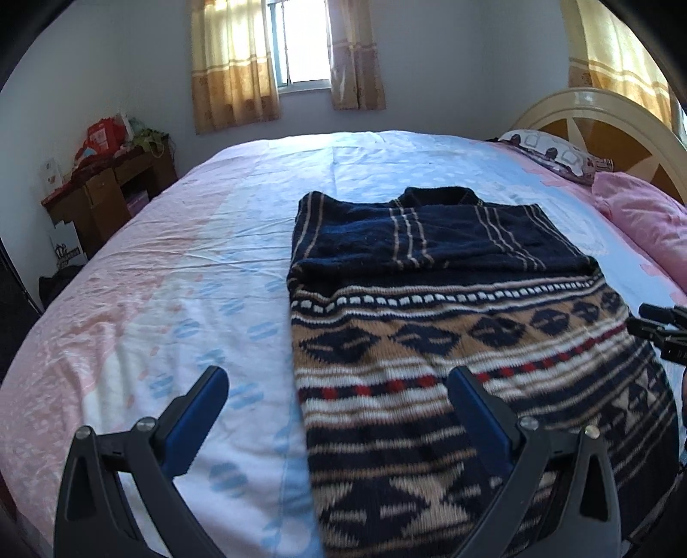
> Next, the distance between the spot at pixel (382, 356) and the spot at pixel (301, 215). (Unit: centimetres) Don't use digits.
twenty-five centimetres
> How far does the camera sit from the spot at pixel (138, 265)? (Unit: centimetres) Don't use digits.
thirty-five centimetres
> 36 centimetres — is the spot at pixel (528, 400) closer than that to the camera?
yes
> The spot at pixel (301, 215) and the spot at pixel (380, 255): which is further from the camera?
the spot at pixel (301, 215)
> For this image, determine the depth of the spot at pixel (479, 302). (Unit: centimetres) Don't use digits.
twenty-four centimetres
> Compute the depth difference, the spot at pixel (520, 210) minus the spot at pixel (382, 356). (Unit: centimetres) Don't use digits.
eighteen centimetres
> The spot at pixel (520, 210) from the spot at pixel (380, 255), distance? (Unit: centimetres) Don't use digits.
thirty-two centimetres
> Find the distance between the spot at pixel (138, 265) and the spot at pixel (528, 400). (Unit: centimetres) Don't use digits.
fifty-three centimetres
